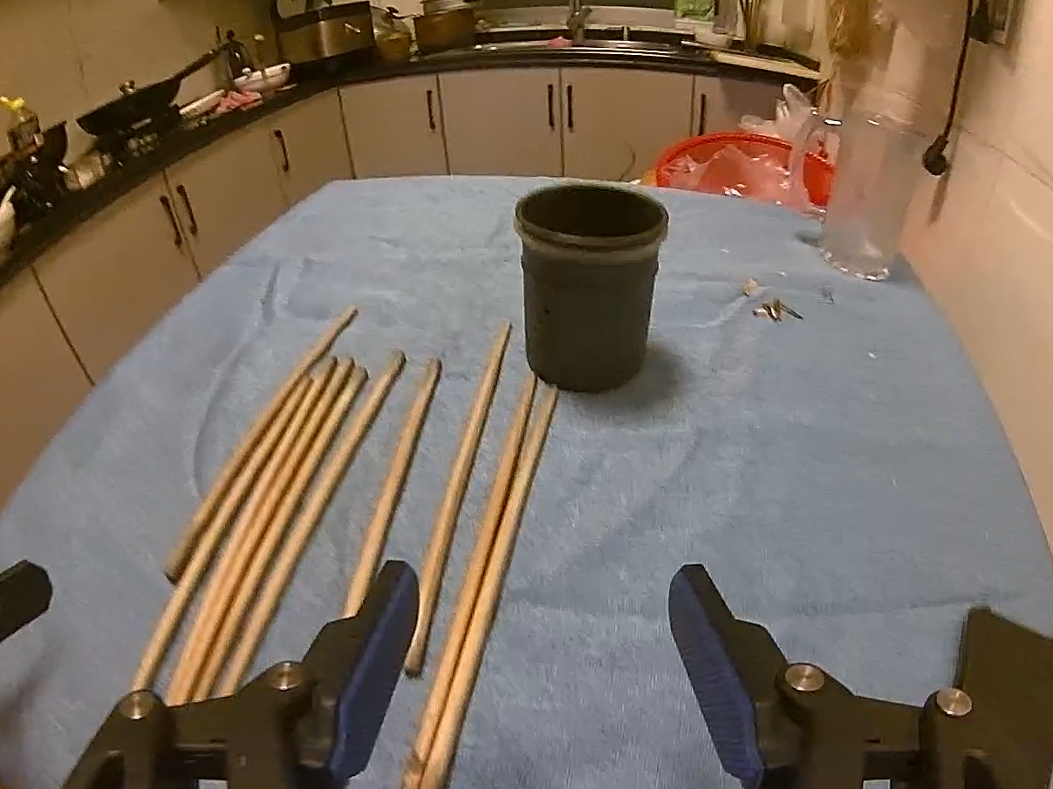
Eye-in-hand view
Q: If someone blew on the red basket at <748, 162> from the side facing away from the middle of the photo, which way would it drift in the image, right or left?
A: Left
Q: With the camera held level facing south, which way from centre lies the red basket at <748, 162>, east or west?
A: West
